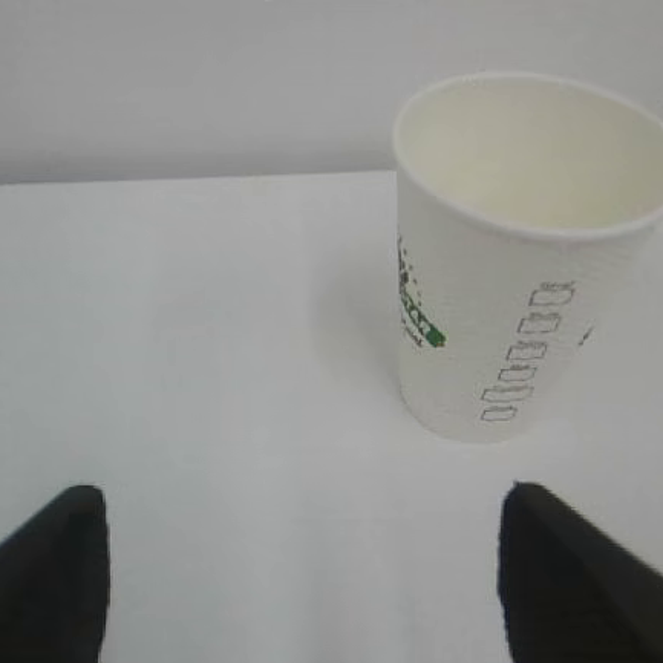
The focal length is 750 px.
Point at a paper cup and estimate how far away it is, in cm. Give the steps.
Pixel: (539, 179)
Edges: (400, 369), (585, 84)
Span in pixels = √((585 - 400)² + (369 - 84)²) = 340 px
Actual span ≈ 11.6 cm
Distance from the camera = focal length · actual span / span in pixels = 750 · 11.6 / 340 = 25.6 cm
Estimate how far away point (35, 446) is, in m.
0.29
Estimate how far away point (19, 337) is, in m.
0.33
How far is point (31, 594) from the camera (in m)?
0.09
